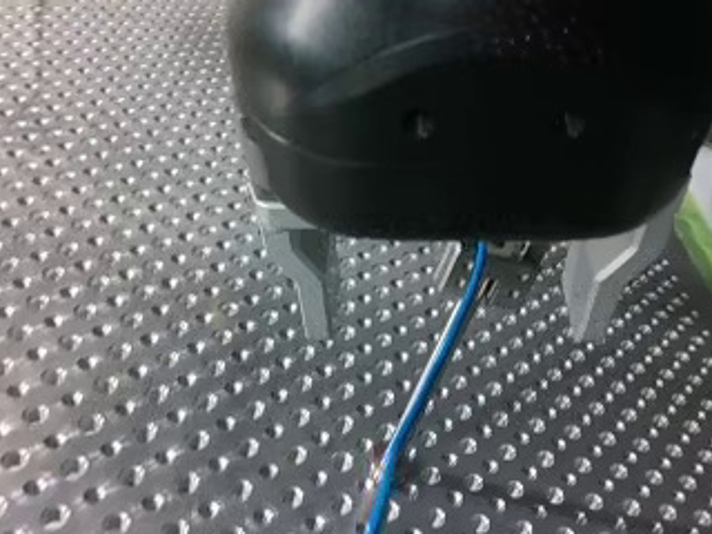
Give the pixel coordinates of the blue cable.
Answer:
(432, 372)

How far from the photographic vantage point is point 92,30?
0.541 m

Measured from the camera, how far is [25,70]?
1.532 feet

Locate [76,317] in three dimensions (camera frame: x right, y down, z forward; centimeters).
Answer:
(-12.4, 2.3, 31.2)

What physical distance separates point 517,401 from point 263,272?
0.151m

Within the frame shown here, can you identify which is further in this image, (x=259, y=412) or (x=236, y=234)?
(x=236, y=234)

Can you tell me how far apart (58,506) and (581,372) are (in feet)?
0.881

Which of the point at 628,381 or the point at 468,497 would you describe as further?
the point at 628,381

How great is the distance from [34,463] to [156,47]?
38.7cm

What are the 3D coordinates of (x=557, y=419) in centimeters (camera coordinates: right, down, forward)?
(10.4, 7.9, 34.1)

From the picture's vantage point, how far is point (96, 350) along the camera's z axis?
0.299 metres

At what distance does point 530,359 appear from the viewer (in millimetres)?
378

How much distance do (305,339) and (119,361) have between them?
0.086 metres

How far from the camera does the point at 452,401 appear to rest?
330 millimetres

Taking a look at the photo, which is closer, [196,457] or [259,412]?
[196,457]

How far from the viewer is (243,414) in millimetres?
292

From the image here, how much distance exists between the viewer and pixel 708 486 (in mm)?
332

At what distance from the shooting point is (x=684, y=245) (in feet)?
1.776
